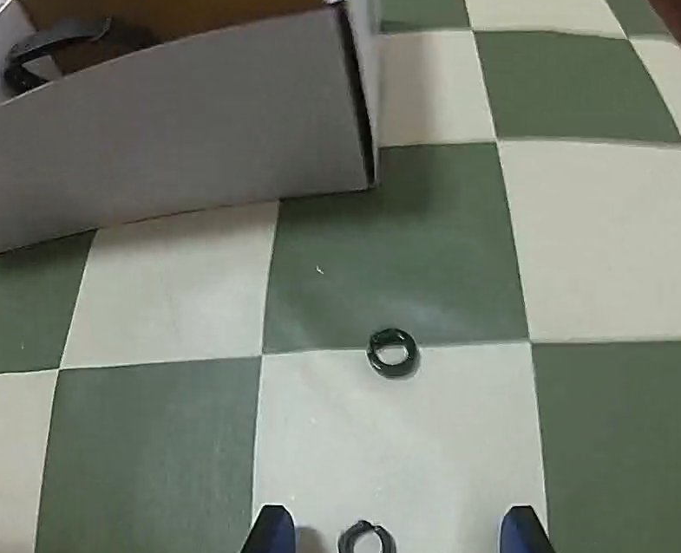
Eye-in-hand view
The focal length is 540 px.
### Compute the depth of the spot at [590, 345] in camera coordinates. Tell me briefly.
Estimated at 5.5 inches.

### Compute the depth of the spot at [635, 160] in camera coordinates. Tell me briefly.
Estimated at 6.8 inches.

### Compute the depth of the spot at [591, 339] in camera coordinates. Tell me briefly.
Estimated at 5.5 inches.

